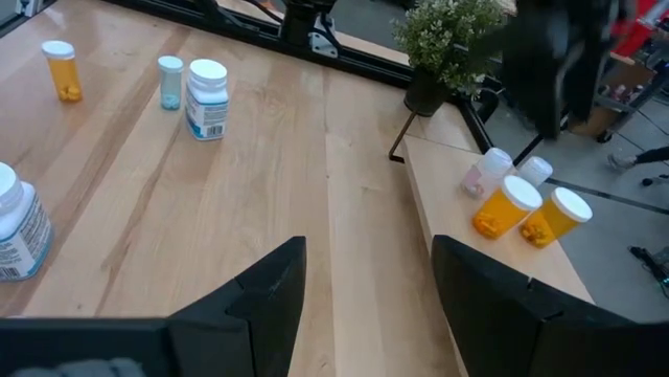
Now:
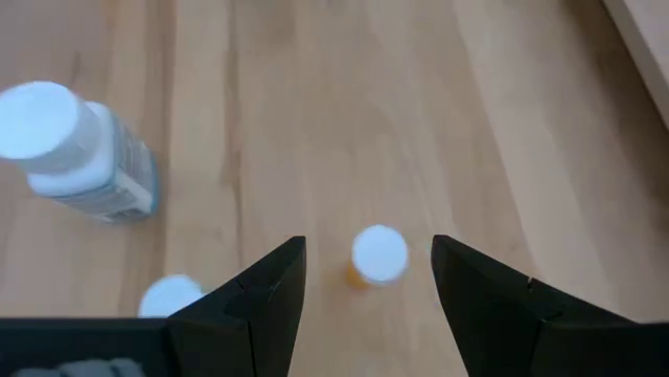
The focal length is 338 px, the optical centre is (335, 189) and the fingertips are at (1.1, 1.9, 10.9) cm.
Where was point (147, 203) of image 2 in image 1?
[27, 267]
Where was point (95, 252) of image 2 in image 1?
out of view
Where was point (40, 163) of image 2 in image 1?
out of view
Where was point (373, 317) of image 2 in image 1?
out of view
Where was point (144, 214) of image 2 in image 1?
[19, 276]
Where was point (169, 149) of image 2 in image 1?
[70, 232]
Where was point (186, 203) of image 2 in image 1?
[62, 277]
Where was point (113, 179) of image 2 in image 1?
[10, 238]
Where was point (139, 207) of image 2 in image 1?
[17, 269]
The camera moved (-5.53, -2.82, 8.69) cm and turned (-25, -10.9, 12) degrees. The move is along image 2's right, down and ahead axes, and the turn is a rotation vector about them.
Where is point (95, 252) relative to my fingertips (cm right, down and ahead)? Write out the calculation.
Same point in image 1: out of view, so can't triangulate
Depth ≈ 20.5 cm
Right of the camera ≈ -14.7 cm
Down from the camera ≈ 3.9 cm
From the fingertips = (right, down, depth) − fingertips = (-14.7, 3.9, 20.5) − (1.1, 1.9, 10.9) = (-15.8, 2.0, 9.6) cm
Between the fingers? no
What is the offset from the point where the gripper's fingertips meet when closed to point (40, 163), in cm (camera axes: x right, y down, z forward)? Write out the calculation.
Same point in image 1: out of view, so can't triangulate
Depth ≈ 14.4 cm
Right of the camera = (x − centre x) × depth / focal length = (40 − 335) × 14.4 / 338 = -12.6 cm
Down from the camera = (y − centre y) × depth / focal length = (163 − 189) × 14.4 / 338 = -1.1 cm
From the fingertips = (right, down, depth) − fingertips = (-12.6, -1.1, 14.4) − (1.1, 1.9, 10.9) = (-13.7, -3.0, 3.5) cm
Between the fingers? no
